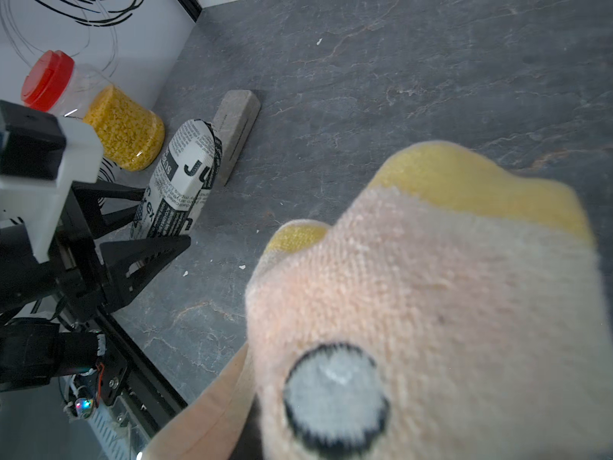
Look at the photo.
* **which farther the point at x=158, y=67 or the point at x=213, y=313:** the point at x=158, y=67
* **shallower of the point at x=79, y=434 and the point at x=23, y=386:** the point at x=23, y=386
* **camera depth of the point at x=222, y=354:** 35.1 centimetres
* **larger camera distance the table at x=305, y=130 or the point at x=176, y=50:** the point at x=176, y=50
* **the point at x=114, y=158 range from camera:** 52.6 centimetres
